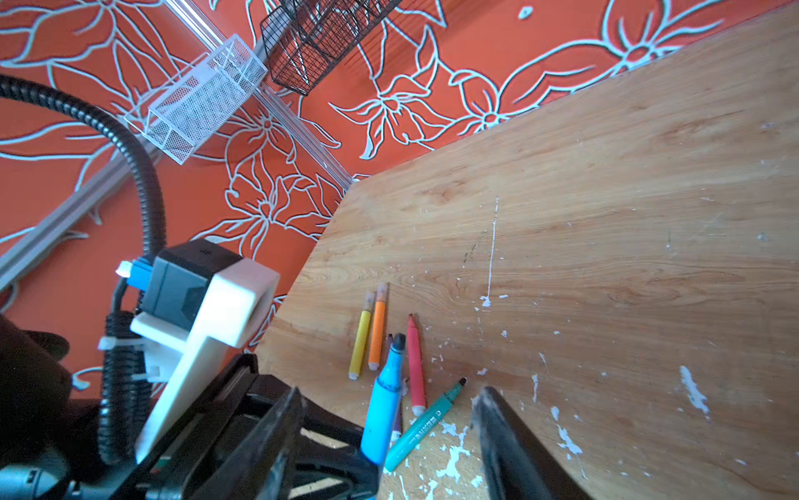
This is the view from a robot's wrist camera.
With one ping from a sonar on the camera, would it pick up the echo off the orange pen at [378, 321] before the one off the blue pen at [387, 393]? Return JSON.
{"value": "no"}
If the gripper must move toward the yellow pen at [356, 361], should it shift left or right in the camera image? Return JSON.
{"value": "left"}
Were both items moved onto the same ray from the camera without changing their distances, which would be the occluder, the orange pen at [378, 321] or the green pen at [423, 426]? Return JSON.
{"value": "the green pen"}
